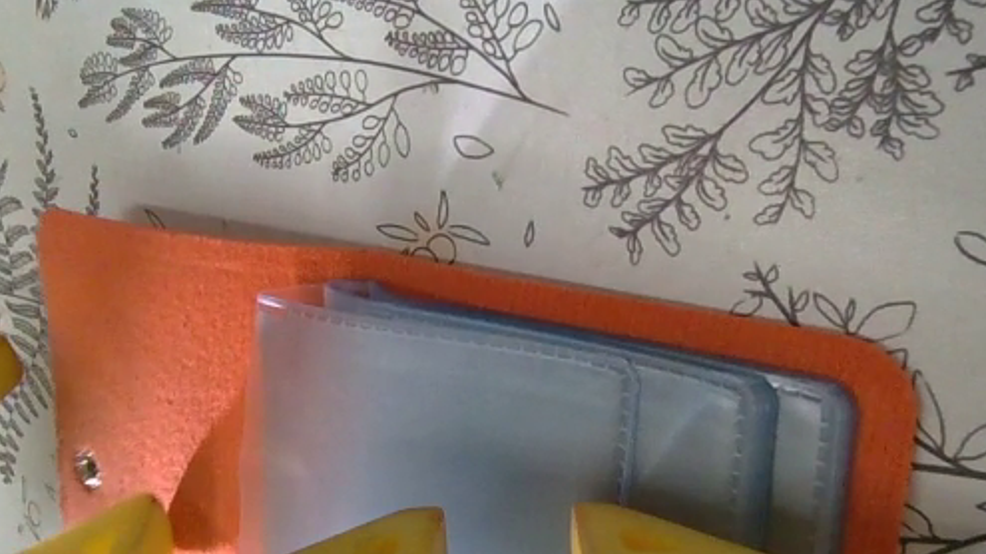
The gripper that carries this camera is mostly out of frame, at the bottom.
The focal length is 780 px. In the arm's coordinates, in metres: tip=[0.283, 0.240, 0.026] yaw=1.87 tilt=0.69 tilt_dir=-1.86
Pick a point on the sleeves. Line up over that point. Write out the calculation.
Sleeves: pixel (455, 417)
Going straight down, the gripper lands at: (519, 536)
Error right in the picture: about -0.009 m
Error up in the picture: about 0.014 m
Picture right, in the arm's axes = (cos(yaw), sin(yaw)) = (cos(1.87), sin(1.87)) = (-0.295, 0.956)
Picture up, in the arm's axes = (-sin(yaw), cos(yaw)) = (-0.956, -0.295)
Move = error right * picture right + error up * picture up = -0.009 * (-0.295, 0.956) + 0.014 * (-0.956, -0.295) = (-0.011, -0.013) m
Target = tip + move = (0.283, 0.240) + (-0.011, -0.013) = (0.272, 0.227) m
Distance to move = sqrt((-0.011)^2 + (-0.013)^2) = 0.017 m
Lined up before moving (within 0.02 m)? 0.017 < 0.02, so yes
